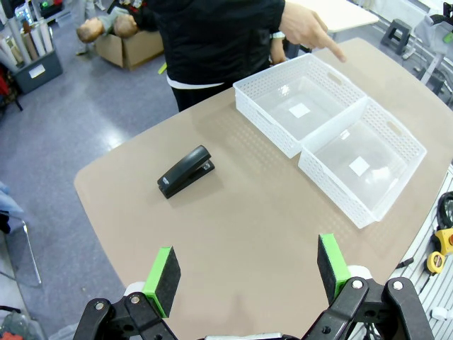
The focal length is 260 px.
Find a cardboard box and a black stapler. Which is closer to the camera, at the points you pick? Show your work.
Cardboard box: at (134, 51), depth ≈ 197.6 cm
Black stapler: at (195, 164), depth ≈ 47.8 cm
Comparison: 47.8 < 197.6
Closer to the camera: black stapler
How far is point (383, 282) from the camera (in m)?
0.414
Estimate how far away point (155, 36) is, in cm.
199.3
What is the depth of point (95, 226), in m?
0.454
